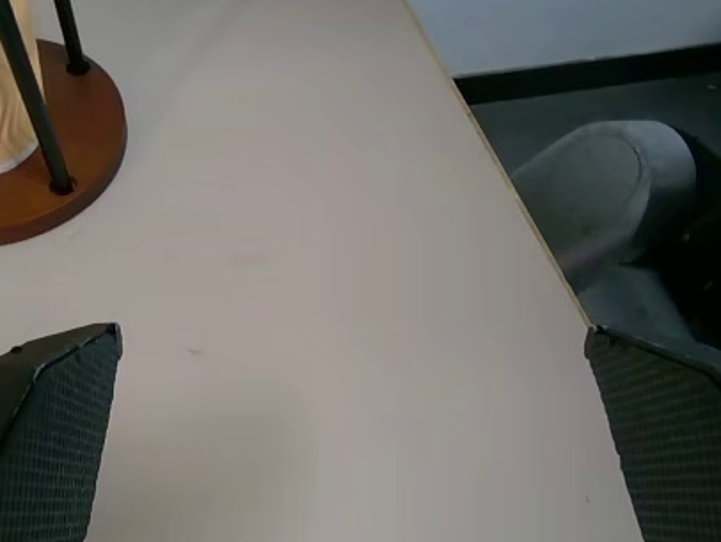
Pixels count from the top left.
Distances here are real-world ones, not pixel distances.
| line length point (297,27) to point (235,55) | 34mm |
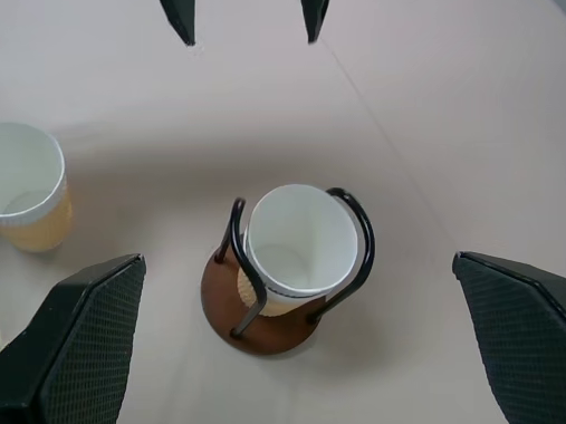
| line length point (404,129) to point (280,136) | 135mm |
